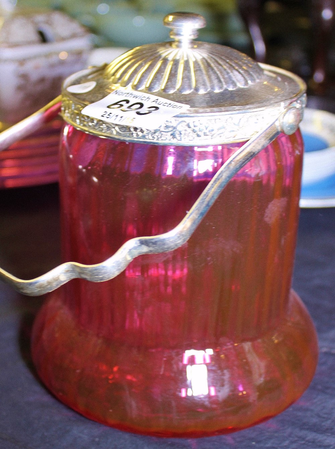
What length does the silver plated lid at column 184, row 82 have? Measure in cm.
It's 12 centimetres long.
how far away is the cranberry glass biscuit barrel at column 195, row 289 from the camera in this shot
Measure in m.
It's 0.44 metres away.
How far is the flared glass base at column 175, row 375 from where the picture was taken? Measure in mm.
The depth is 445 millimetres.
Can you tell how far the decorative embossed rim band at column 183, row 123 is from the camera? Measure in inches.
The camera is 16 inches from the decorative embossed rim band at column 183, row 123.
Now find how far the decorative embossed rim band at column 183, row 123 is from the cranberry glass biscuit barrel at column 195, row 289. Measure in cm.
My estimate is 8 centimetres.
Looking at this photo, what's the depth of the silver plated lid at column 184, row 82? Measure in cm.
I'd say 44 centimetres.
